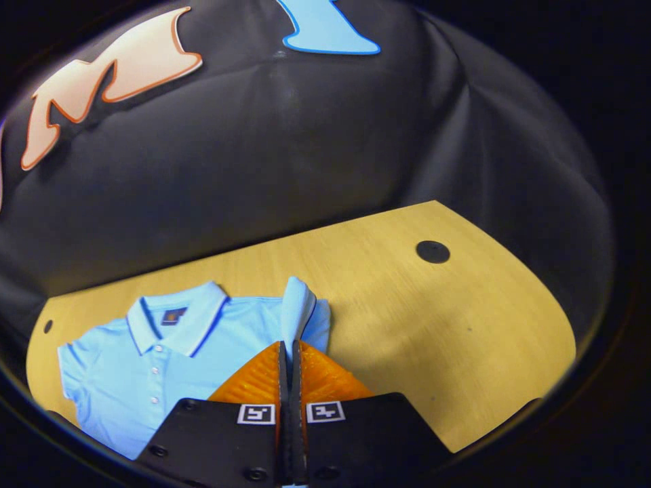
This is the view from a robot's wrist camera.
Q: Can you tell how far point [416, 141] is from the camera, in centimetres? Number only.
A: 36.4
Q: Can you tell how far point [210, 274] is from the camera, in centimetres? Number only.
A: 29.6
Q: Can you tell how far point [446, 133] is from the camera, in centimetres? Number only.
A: 38.9
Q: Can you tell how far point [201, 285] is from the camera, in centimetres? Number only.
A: 27.9
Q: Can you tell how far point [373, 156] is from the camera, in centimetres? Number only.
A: 34.4
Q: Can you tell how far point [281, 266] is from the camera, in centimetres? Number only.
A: 30.4
